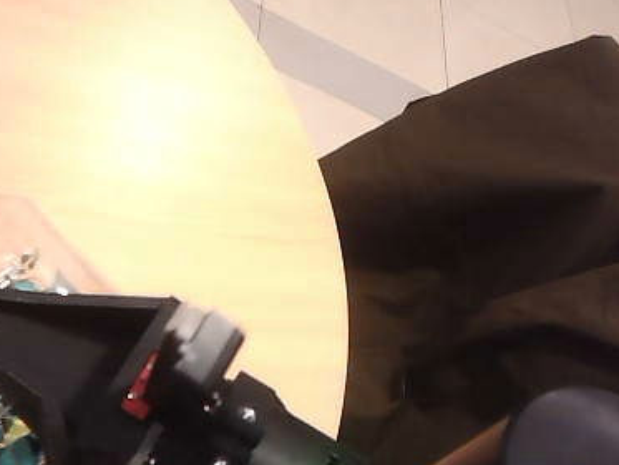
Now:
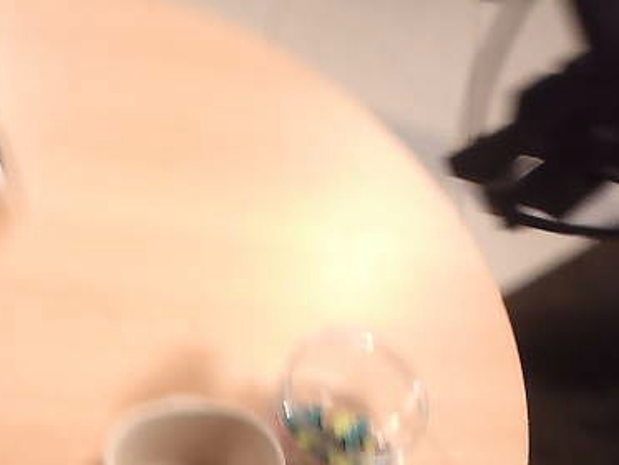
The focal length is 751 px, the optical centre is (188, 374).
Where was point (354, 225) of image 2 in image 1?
[161, 64]
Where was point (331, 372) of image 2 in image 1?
[136, 252]
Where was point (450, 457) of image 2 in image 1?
[269, 353]
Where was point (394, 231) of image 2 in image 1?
[207, 77]
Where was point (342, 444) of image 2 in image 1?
hidden
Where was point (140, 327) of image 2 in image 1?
out of view
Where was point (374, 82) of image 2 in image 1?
out of view
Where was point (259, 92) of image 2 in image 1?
out of view
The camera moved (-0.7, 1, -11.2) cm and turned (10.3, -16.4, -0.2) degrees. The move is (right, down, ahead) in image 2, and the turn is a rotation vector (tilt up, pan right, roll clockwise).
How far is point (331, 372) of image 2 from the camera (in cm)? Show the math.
Match in image 1: (136, 252)
Lens distortion: small
Corrected for the turn = (136, 252) rotated by (-10.3, 16.4, 0.2) degrees = (354, 388)
Parallax in x = 354 − 331 = 23 px
Pixels from centre = 354 − 188 = 166 px
Depth = (focal length × move right − pixels from centre × move ahead) ÷ parallax = (751 × (-0.7) − 166 × (-11.2)) ÷ 23 = (-525.7 − (-1859.2)) ÷ 23 = 1333.5 ÷ 23 = 58.0 cm
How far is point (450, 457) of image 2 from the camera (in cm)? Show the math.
Match in image 1: (269, 353)
Lens distortion: small
Corrected for the turn = (269, 353) rotated by (-10.3, 16.4, 0.2) degrees = (503, 494)
Parallax in x = 503 − 450 = 53 px
Pixels from centre = 503 − 188 = 315 px
Depth = (focal length × move right − pixels from centre × move ahead) ÷ parallax = (751 × (-0.7) − 315 × (-11.2)) ÷ 53 = (-525.7 − (-3528)) ÷ 53 = 3002.3 ÷ 53 = 56.6 cm
